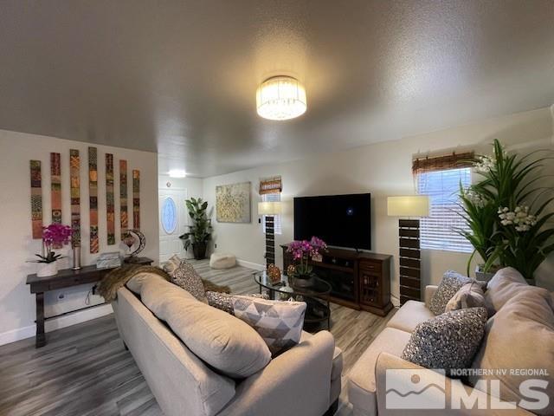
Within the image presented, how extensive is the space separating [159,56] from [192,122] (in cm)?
112

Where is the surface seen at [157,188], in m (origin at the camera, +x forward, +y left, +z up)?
(3.83, 1.95, 0.32)

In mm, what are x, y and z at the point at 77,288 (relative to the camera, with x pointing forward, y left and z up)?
(3064, 2595, -1041)

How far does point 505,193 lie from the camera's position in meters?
2.29

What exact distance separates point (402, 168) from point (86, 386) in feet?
13.5

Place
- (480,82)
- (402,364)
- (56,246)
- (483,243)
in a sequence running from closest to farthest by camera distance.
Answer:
(402,364), (480,82), (483,243), (56,246)

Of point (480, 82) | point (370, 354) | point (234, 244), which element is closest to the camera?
point (370, 354)

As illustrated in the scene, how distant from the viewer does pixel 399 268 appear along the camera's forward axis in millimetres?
3252

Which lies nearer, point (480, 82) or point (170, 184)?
point (480, 82)

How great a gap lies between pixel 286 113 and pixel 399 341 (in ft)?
5.91

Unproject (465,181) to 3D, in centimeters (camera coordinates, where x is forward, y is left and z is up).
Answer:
(281, -225, 32)

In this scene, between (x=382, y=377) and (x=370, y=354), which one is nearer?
(x=382, y=377)

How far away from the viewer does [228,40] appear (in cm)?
132

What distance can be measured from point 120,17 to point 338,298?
369 centimetres

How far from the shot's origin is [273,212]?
4.55 meters

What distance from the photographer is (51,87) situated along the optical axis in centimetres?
177

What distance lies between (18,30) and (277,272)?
2.75m

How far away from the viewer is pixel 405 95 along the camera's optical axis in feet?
6.61

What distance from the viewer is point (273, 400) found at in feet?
3.63

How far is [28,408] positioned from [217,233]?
4.88 metres

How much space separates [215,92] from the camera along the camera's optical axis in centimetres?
192

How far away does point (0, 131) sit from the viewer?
2.62m

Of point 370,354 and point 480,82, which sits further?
point 480,82
